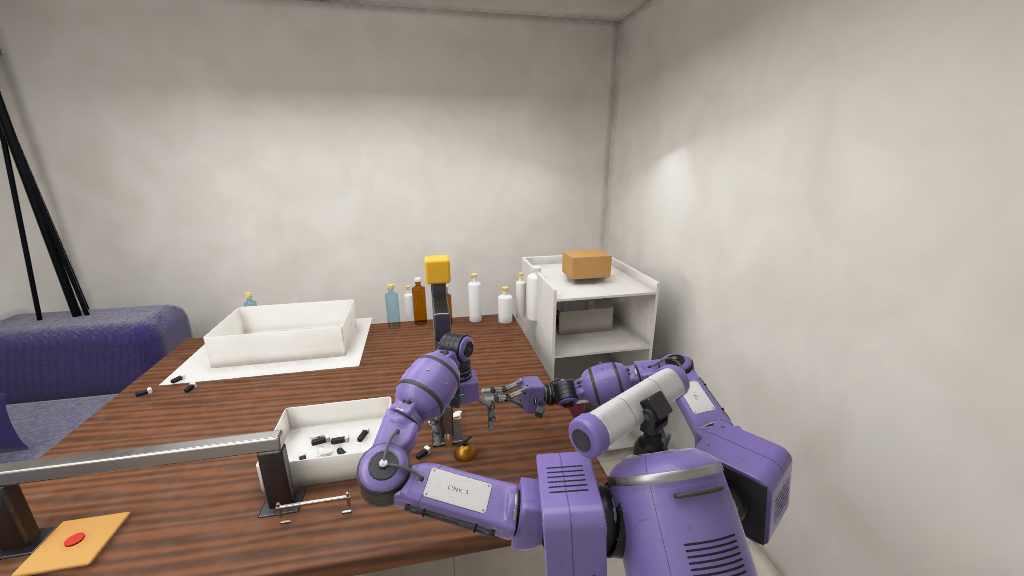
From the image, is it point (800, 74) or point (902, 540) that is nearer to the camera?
point (902, 540)

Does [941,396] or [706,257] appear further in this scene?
[706,257]

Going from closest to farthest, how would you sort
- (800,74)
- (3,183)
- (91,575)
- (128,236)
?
(91,575) < (800,74) < (3,183) < (128,236)

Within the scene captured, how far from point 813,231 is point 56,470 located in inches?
88.21

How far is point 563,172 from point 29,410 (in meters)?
3.055

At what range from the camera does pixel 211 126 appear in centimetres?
244.1

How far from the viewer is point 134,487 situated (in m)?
1.180

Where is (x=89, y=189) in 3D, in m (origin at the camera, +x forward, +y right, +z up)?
(2.410, -2.434, 0.568)

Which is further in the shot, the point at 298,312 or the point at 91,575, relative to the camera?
the point at 298,312

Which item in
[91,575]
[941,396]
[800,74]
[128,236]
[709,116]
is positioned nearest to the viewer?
[91,575]

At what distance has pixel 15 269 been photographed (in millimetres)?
2153

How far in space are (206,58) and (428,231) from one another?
60.73 inches

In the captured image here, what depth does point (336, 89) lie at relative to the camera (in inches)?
99.02

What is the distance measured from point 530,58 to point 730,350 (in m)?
2.115

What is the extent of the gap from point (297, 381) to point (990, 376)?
2177mm

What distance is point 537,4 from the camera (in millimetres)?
2421

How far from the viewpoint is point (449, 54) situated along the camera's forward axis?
2584 mm

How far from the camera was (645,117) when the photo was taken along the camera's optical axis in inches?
97.78

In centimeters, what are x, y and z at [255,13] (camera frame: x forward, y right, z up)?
(232.5, -142.5, 152.5)

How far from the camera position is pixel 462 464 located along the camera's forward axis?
126.5 centimetres

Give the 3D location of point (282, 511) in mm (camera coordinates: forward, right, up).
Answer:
(1094, -600, -585)

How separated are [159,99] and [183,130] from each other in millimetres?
183

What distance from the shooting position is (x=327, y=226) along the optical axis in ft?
8.983
